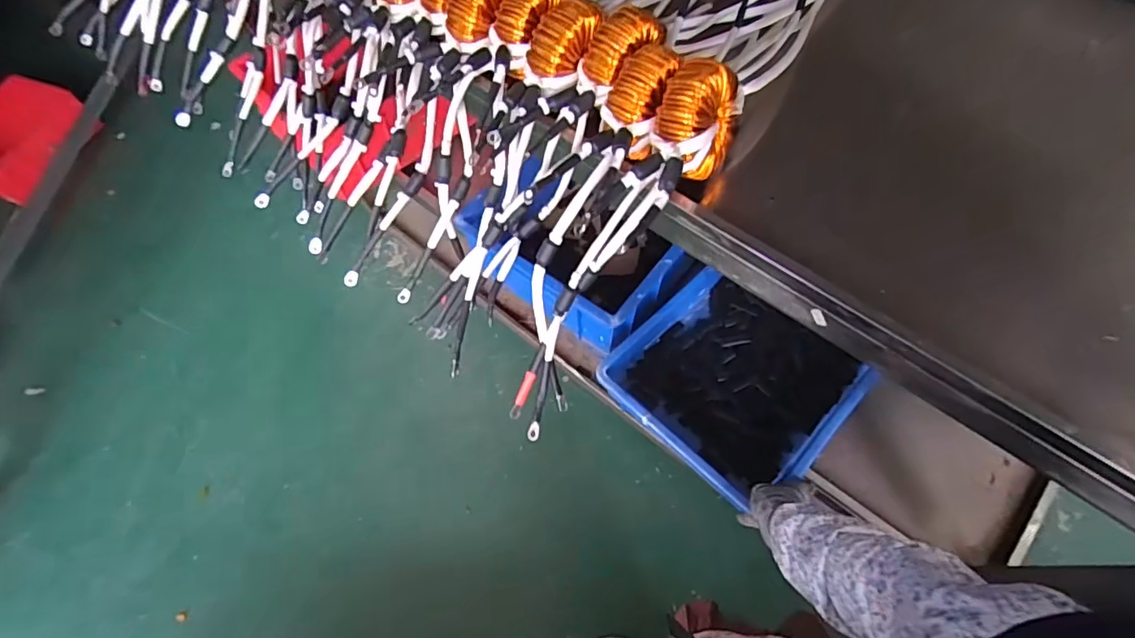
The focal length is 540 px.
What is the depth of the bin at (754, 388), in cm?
78.9
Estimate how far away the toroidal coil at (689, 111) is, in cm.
46.5
